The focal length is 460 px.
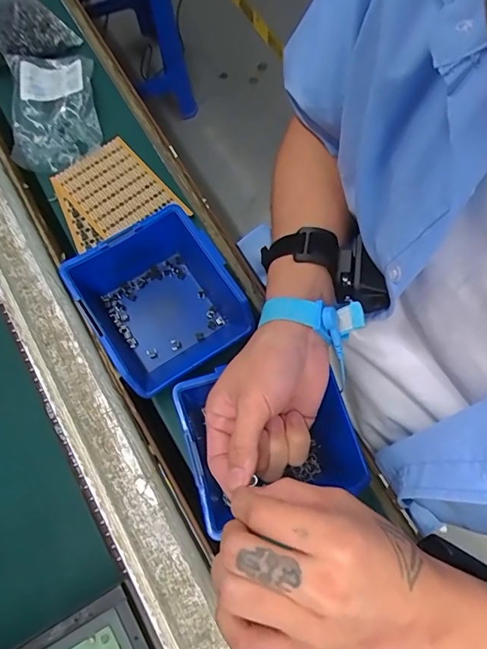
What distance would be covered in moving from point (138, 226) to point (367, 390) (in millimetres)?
246

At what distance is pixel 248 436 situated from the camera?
0.982 ft

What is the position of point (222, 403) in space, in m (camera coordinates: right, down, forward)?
(-0.015, 0.057, 0.327)

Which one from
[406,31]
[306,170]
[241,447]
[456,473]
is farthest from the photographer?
[306,170]

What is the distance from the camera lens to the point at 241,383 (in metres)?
0.308

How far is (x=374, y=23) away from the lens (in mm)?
251

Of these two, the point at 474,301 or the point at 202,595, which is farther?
the point at 202,595

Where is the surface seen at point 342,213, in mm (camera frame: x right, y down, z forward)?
(84, -94, 391)

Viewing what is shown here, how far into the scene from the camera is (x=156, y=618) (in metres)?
0.315

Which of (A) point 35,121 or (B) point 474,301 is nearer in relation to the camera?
(B) point 474,301

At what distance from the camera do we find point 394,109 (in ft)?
0.862

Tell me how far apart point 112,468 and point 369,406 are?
22.3 cm

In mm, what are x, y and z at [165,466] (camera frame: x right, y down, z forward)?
(-60, 110, 353)

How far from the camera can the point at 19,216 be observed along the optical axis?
40.2 cm

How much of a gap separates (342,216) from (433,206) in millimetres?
136

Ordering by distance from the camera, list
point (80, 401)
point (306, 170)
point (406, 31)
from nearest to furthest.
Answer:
1. point (406, 31)
2. point (80, 401)
3. point (306, 170)

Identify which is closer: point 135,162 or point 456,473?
point 456,473

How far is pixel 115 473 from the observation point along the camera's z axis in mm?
338

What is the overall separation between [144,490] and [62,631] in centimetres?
10.3

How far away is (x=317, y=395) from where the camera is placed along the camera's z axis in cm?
34.2

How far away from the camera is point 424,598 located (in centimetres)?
24.1

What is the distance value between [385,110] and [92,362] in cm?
27.1

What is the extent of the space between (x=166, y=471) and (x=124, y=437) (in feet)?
0.138
